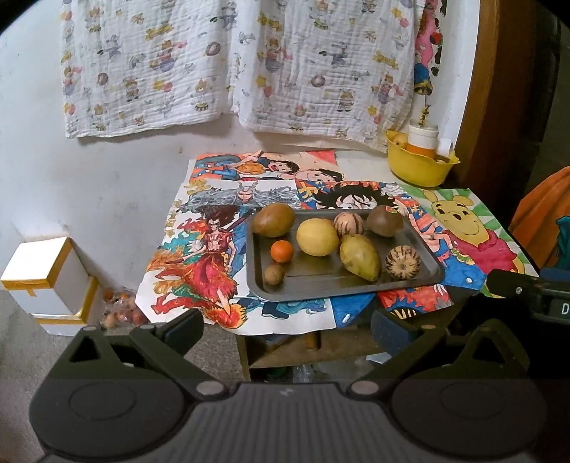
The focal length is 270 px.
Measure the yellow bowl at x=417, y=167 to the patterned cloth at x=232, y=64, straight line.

51.3 centimeters

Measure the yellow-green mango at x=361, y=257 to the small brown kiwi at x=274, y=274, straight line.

11.8 centimeters

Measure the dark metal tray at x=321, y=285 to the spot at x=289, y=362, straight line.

32.6 centimeters

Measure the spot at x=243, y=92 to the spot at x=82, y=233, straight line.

77.4 centimeters

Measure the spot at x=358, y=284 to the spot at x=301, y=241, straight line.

10.3 centimeters

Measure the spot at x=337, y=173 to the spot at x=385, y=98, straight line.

25.3 centimeters

